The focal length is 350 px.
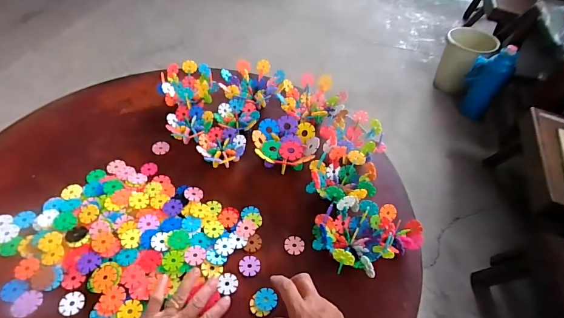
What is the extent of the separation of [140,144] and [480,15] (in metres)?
1.902

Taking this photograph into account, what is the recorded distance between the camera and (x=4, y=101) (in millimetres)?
1487

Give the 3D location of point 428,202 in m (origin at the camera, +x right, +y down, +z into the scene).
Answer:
(0.510, 0.153, 1.202)

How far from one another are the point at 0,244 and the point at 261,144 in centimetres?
43.5

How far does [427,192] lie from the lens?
1214mm

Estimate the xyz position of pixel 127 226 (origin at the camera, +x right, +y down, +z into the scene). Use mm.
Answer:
(-245, 106, 546)

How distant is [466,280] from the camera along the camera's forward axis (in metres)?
1.044

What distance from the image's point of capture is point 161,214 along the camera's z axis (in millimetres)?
567

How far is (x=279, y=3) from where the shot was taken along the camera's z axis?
2.153 meters

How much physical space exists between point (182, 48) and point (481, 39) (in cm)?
134.1

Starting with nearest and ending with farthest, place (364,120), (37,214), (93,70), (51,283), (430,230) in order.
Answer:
(51,283), (37,214), (364,120), (430,230), (93,70)

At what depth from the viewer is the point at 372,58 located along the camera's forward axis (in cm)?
176.5

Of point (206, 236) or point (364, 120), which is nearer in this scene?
point (206, 236)

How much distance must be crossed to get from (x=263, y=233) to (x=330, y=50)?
1.504 metres

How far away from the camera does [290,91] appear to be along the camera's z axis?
2.434ft

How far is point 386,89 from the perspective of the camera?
1.581 m

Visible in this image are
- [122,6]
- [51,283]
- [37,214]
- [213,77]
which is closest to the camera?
[51,283]

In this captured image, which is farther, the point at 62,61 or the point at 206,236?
the point at 62,61

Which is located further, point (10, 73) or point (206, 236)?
point (10, 73)

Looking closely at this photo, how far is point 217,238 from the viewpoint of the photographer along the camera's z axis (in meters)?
0.550

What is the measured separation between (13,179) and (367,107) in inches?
51.08

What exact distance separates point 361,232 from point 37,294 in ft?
1.554

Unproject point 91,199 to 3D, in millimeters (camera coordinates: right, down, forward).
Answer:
(-319, 67, 578)
